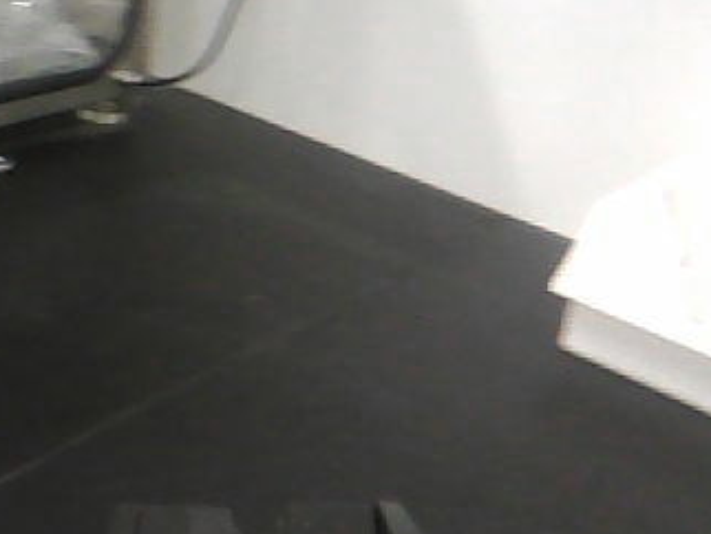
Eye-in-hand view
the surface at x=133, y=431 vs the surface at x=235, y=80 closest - the surface at x=133, y=431
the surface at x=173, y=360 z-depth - 71.9 centimeters
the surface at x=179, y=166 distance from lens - 103.4 centimeters
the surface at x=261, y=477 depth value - 61.9 centimeters
